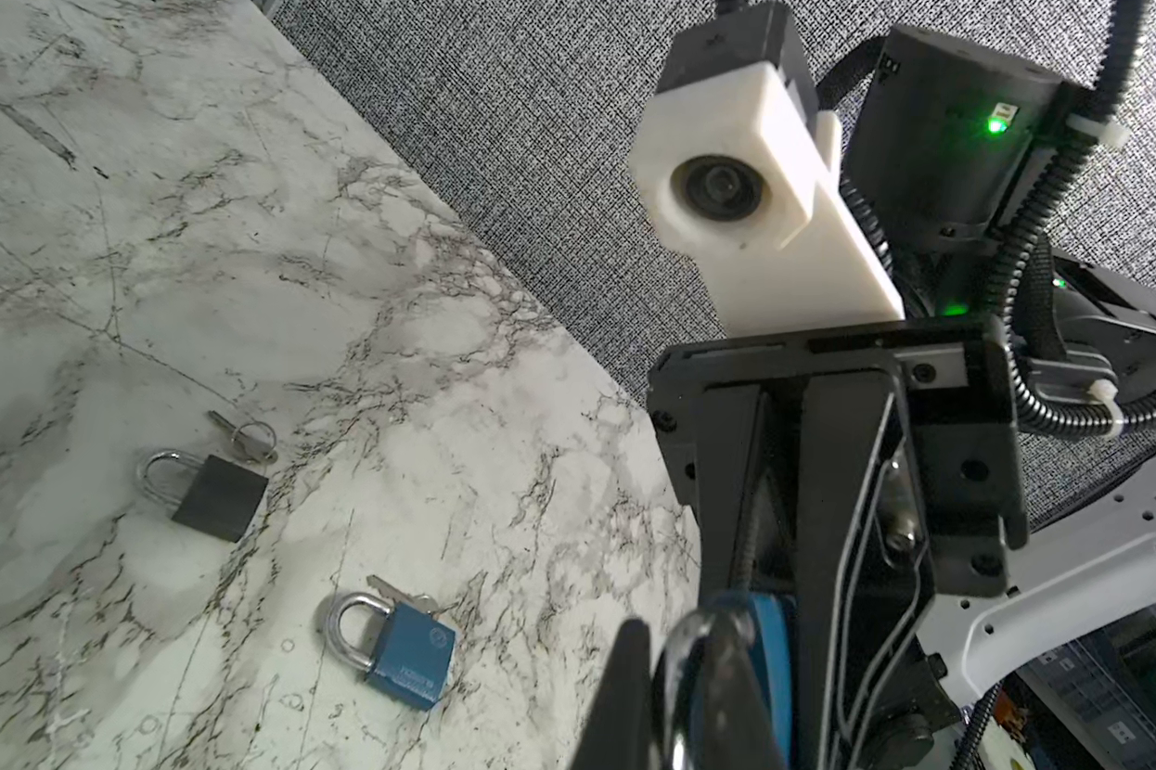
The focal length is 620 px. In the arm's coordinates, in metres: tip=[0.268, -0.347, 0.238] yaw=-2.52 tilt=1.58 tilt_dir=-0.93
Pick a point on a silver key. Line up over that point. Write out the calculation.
Silver key: pixel (424, 605)
Where the gripper would land: (665, 661)
Offset right in the picture ≈ 0.043 m (measured parallel to the ground, though from here the point appears left of the landing spot)
Offset up in the picture ≈ 0.175 m
Picture right, in the arm's axes = (cos(yaw), sin(yaw)) = (cos(-2.52), sin(-2.52)) = (-0.813, -0.582)
Picture up, in the arm's axes = (-sin(yaw), cos(yaw)) = (0.582, -0.813)
Move = offset right × picture right + offset up × picture up = 0.043 × (-0.813, -0.582) + 0.175 × (0.582, -0.813) = (0.067, -0.167) m
Target = tip + move = (0.268, -0.347) + (0.067, -0.167) = (0.335, -0.514) m
Distance to move = √(0.067² + (-0.167)²) = 0.180 m
Lined up already (within 0.02 m)? 0.180 ≥ 0.02, so no
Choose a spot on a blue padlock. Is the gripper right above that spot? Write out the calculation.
Blue padlock: pixel (405, 663)
Where the gripper would land: (665, 661)
Offset right in the picture ≈ 0.041 m (measured parallel to the ground, though from here the point appears left of the landing spot)
Offset up in the picture ≈ 0.137 m
Picture right, in the arm's axes = (cos(yaw), sin(yaw)) = (cos(-2.52), sin(-2.52)) = (-0.813, -0.582)
Picture up, in the arm's axes = (-sin(yaw), cos(yaw)) = (0.582, -0.813)
Move = offset right × picture right + offset up × picture up = 0.041 × (-0.813, -0.582) + 0.137 × (0.582, -0.813) = (0.046, -0.135) m
Target = tip + move = (0.268, -0.347) + (0.046, -0.135) = (0.314, -0.482) m
Distance to move = √(0.046² + (-0.135)²) = 0.143 m
Lined up (within 0.02 m)? 0.143 ≥ 0.02, so no
